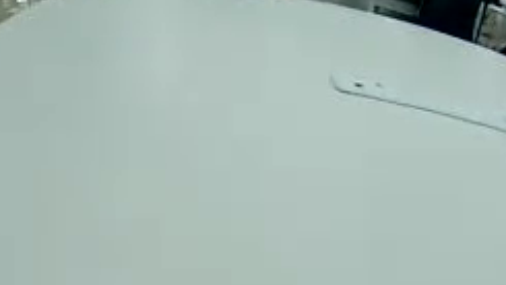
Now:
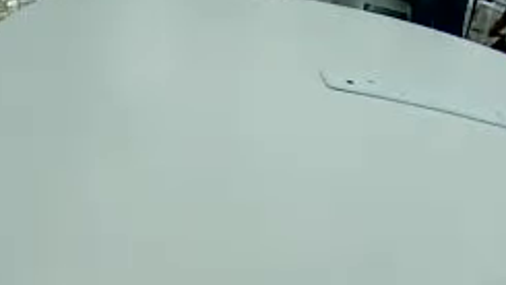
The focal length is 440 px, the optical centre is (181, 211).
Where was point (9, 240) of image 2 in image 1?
[15, 238]
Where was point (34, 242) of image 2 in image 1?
[40, 240]
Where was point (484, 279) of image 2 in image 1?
out of view
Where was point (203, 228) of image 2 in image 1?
[209, 229]
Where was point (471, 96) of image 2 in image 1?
[480, 101]
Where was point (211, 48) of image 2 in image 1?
[221, 49]
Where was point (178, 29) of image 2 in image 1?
[188, 29]
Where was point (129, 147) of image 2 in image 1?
[136, 147]
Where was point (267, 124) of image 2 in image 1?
[275, 126]
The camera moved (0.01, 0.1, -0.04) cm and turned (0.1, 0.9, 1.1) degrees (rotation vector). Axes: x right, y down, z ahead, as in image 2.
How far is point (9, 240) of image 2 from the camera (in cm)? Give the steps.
Match in image 1: (15, 238)
Lens distortion: too large to triangulate
Depth ~ 21.6 cm
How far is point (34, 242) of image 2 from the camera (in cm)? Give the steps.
Match in image 1: (40, 240)
Lens distortion: too large to triangulate
Depth ~ 21.7 cm
